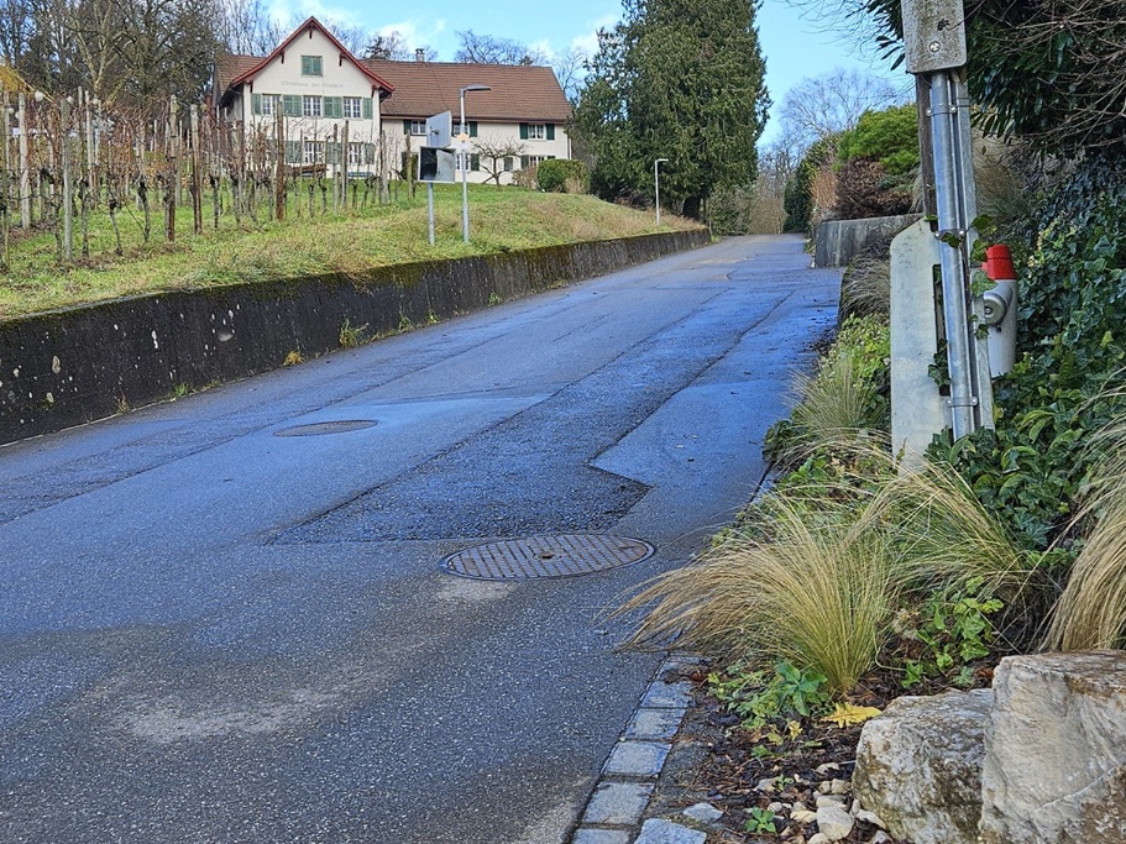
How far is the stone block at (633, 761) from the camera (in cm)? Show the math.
Opposite edges: (607, 760), (664, 763)
Physical size ≈ 17.3 cm
Size in pixels = √((664 − 607)² + (763 − 760)²) = 57 px
Focal length ≈ 1200 px
Distance = focal length × physical size ÷ size in pixels = 1200 × 17.3 ÷ 57 = 364.2 cm
